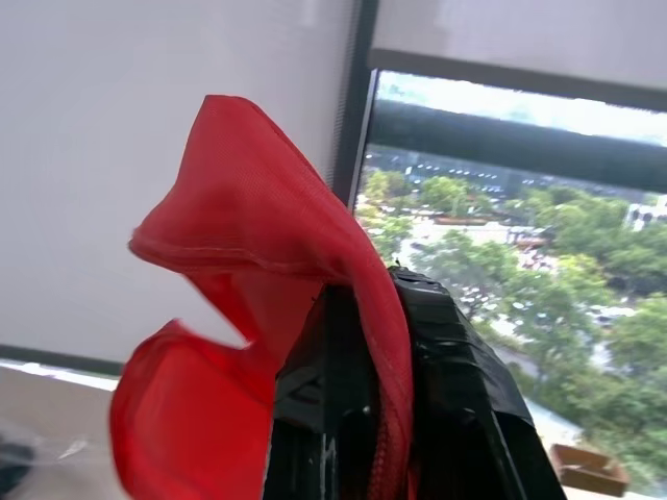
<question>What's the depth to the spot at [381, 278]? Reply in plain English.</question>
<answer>The distance between the lens and the spot at [381, 278] is 6.5 centimeters.</answer>
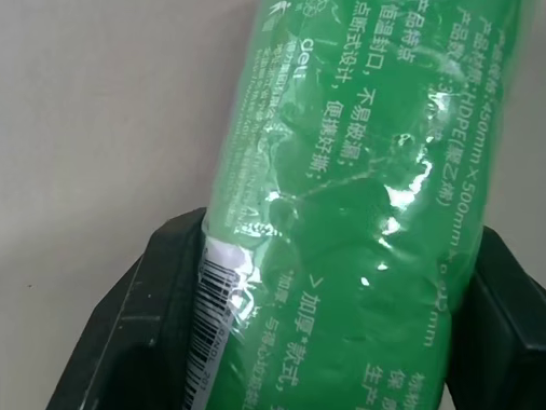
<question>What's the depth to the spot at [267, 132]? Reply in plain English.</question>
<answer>The distance between the lens and the spot at [267, 132] is 6.8 centimeters.</answer>
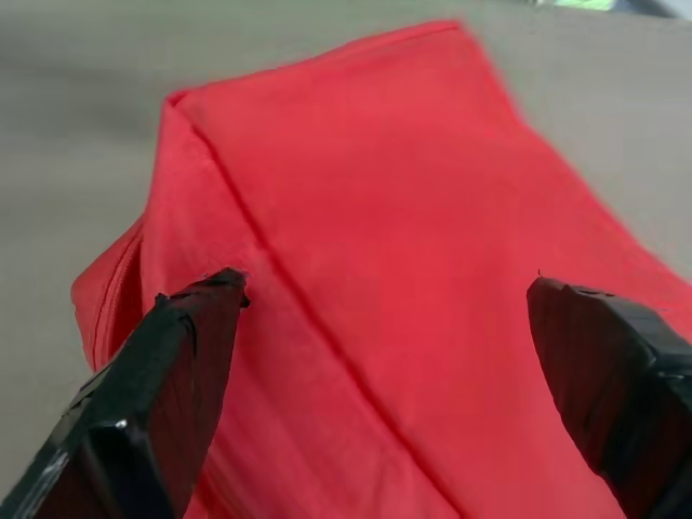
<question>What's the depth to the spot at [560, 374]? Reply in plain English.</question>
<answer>The distance between the lens and the spot at [560, 374] is 8.7 centimeters.</answer>
